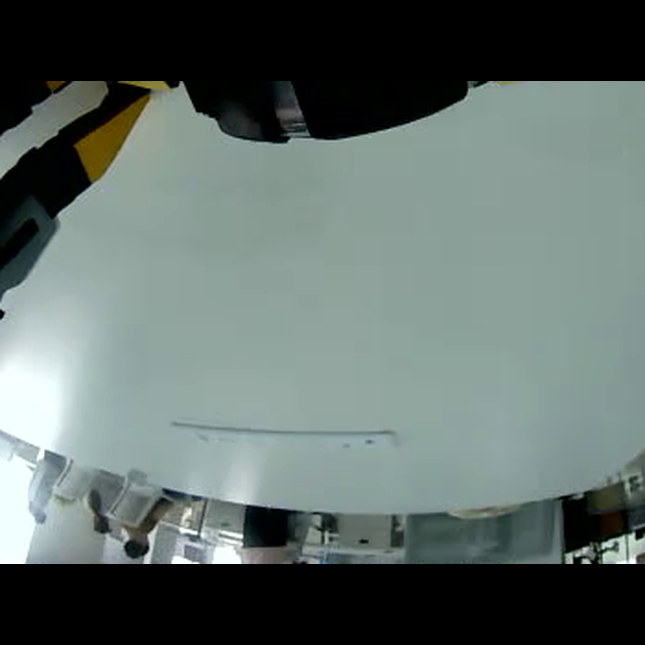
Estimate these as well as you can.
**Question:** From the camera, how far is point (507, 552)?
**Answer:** The depth is 87.4 cm.

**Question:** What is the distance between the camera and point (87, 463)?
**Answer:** It's roughly 114.3 cm from the lens.

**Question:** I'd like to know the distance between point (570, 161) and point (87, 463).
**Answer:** roughly 149.5 cm

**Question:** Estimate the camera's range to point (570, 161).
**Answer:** About 14.6 cm from the camera.

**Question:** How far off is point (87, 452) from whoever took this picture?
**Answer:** Its depth is about 93.3 cm.

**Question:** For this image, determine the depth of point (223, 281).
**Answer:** 24.2 cm.

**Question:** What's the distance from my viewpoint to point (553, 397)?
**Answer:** 33.2 cm or so.

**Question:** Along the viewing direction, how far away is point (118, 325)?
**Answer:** The camera is 30.8 cm from point (118, 325).

